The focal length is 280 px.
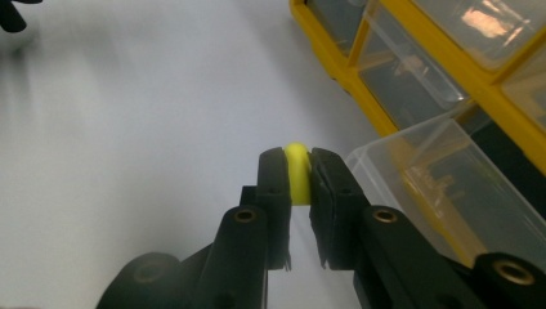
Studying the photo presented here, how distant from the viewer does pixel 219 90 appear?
31.4 centimetres

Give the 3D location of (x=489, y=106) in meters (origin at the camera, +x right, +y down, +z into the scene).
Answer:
(0.130, -0.029, 0.166)

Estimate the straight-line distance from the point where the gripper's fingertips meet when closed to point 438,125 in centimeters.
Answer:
12.3

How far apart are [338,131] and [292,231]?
11.3 cm

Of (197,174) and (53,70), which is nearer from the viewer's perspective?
(197,174)

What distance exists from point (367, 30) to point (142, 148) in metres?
0.243

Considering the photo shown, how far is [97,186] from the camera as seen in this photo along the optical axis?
0.257 m

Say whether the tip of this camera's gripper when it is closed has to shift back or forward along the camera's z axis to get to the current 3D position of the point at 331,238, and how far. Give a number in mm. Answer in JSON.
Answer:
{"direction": "back", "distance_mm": 35}

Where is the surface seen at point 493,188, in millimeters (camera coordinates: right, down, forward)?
(150, 23, 188)

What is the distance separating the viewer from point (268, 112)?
0.300 metres

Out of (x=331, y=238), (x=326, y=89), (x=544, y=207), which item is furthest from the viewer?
(x=326, y=89)

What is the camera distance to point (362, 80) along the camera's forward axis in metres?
0.291

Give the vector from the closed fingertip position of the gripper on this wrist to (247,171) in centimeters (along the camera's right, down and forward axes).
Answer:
(-3.2, 1.0, 15.4)

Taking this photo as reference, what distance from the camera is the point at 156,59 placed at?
33.5 centimetres

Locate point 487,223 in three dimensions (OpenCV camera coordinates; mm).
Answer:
(156, 50, 201)

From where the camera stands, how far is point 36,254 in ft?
0.745

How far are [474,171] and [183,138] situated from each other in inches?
9.87

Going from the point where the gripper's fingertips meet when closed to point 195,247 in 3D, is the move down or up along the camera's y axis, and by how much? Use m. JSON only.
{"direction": "down", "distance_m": 0.072}

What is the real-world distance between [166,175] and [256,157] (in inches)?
3.41

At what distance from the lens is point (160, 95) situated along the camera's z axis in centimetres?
30.9

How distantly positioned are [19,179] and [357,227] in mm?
315

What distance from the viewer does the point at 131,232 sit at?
0.237m

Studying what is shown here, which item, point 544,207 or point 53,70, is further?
point 53,70

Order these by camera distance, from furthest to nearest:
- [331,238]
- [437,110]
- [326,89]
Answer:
[326,89], [437,110], [331,238]

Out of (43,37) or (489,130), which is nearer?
(489,130)

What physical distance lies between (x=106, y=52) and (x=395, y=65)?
32.8 centimetres

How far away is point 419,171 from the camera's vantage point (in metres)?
0.236
